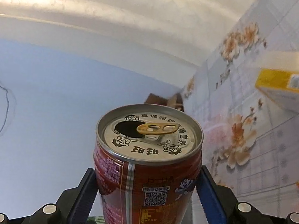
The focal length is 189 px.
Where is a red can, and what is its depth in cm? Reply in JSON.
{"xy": [146, 184], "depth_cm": 8.4}
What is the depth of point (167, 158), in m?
0.084
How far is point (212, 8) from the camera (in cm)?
88.7
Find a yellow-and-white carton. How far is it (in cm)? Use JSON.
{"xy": [293, 89], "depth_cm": 14.3}
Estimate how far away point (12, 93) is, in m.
1.201
